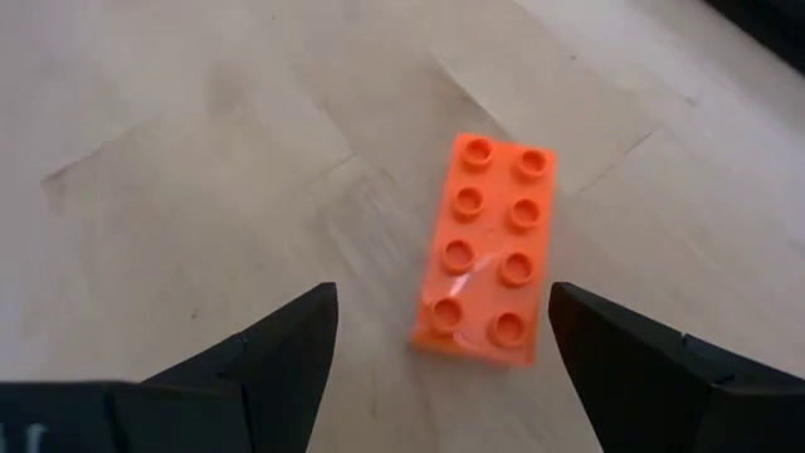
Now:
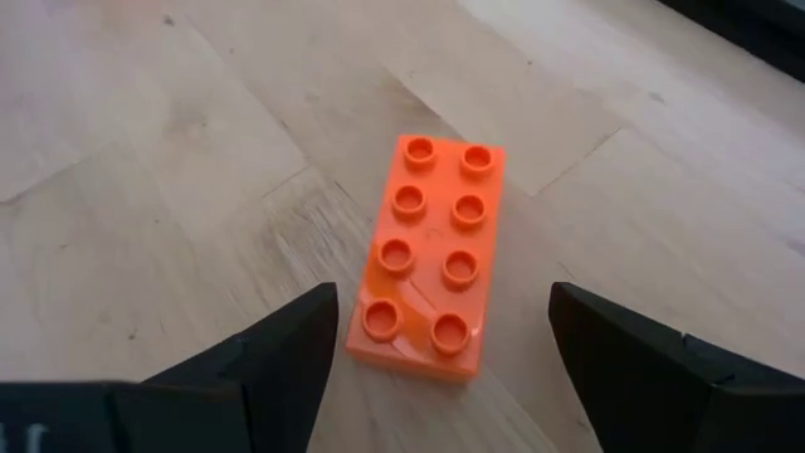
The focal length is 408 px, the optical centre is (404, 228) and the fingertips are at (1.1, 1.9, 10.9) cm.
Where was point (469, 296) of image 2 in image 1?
[525, 295]
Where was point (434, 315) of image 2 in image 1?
[493, 313]
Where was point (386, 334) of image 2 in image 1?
[448, 329]
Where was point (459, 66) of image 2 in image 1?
[504, 57]
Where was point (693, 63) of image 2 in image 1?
[724, 64]
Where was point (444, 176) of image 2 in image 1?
[501, 179]
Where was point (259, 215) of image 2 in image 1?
[309, 202]
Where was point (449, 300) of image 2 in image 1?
[507, 299]
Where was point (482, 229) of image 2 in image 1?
[536, 232]
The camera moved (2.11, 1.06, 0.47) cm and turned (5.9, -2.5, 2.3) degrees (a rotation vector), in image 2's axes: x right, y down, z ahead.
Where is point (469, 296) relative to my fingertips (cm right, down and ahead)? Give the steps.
Match in image 1: (525, 295)
Lens distortion: small
Without the rotation = (525, 295) rotated by (-5.9, 2.5, -2.3) degrees = (551, 335)
Disparity in x = 551 - 469 = 82 px
Pixels from centre = 551 - 404 = 147 px
Depth = (focal length * move right - pixels from centre * move ahead) / disparity = (408 * 2.11 - 147 * 0.47) / 82 = (860.88 - 69.09) / 82 = 791.79 / 82 = 9.7 cm
Right of the camera = (x - centre x) * depth / focal length = (469 - 404) * 9.7 / 408 = 1.5 cm
Down from the camera = (y - centre y) * depth / focal length = (296 - 228) * 9.7 / 408 = 1.6 cm
From the fingertips = (right, down, depth) - fingertips = (1.5, 1.6, 9.7) - (1.1, 1.9, 10.9) = (0.4, -0.3, -1.2) cm
Between the fingers? yes
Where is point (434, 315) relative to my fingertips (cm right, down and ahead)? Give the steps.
Match in image 1: (493, 313)
Lens distortion: small
Without the rotation = (493, 313) rotated by (-5.9, 2.5, -2.3) degrees = (519, 355)
Disparity in x = 519 - 434 = 85 px
Pixels from centre = 519 - 404 = 115 px
Depth = (focal length * move right - pixels from centre * move ahead) / disparity = (408 * 2.11 - 115 * 0.47) / 85 = (860.88 - 54.05) / 85 = 806.83 / 85 = 9.5 cm
Right of the camera = (x - centre x) * depth / focal length = (434 - 404) * 9.5 / 408 = 0.7 cm
Down from the camera = (y - centre y) * depth / focal length = (315 - 228) * 9.5 / 408 = 2.0 cm
From the fingertips = (right, down, depth) - fingertips = (0.7, 2.0, 9.5) - (1.1, 1.9, 10.9) = (-0.4, 0.1, -1.4) cm
Between the fingers? yes
